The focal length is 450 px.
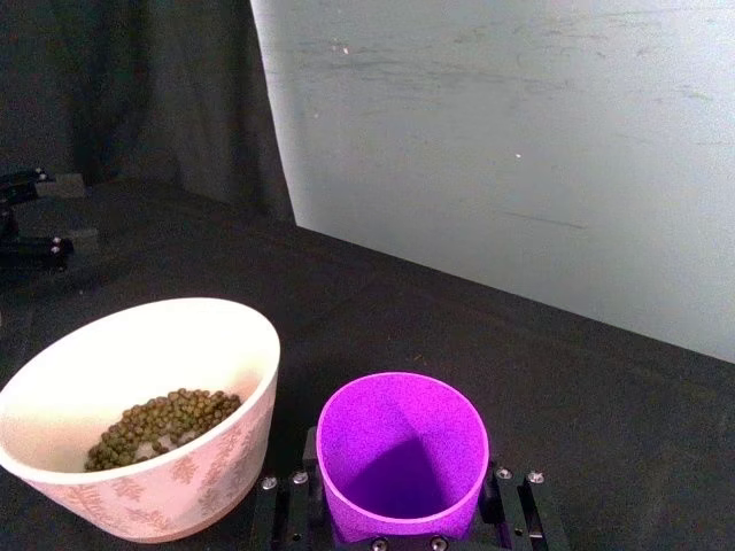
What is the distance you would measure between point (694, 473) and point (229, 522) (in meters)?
0.26

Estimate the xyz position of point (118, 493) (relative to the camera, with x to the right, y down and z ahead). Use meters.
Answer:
(-0.099, 0.086, 0.178)

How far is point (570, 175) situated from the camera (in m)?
0.62

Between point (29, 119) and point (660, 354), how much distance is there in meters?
0.89

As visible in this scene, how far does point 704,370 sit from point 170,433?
0.36 m

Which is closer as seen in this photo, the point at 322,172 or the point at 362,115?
the point at 362,115

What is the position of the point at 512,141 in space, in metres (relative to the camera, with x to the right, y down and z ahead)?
(0.212, -0.195, 0.653)

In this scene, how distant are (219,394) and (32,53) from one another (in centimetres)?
69.1

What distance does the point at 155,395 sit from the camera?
0.29 metres

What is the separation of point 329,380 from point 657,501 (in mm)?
209

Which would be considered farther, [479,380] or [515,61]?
[515,61]

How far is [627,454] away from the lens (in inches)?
10.36

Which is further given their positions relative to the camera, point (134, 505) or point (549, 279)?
point (549, 279)

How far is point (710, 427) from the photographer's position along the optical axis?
0.895 feet

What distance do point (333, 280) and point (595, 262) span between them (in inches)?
16.50

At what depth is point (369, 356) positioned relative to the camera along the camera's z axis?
0.35 m

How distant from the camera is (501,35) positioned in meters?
0.60

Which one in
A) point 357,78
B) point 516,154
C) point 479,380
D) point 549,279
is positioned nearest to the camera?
point 479,380

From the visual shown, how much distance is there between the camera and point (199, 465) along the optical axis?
7.50 inches

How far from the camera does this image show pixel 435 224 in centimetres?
80.3

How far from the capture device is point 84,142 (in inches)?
30.28

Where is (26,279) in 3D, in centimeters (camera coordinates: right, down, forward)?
(-37.4, 0.3, 49.3)

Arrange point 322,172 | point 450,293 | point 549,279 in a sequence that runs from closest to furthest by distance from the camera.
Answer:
1. point 450,293
2. point 549,279
3. point 322,172
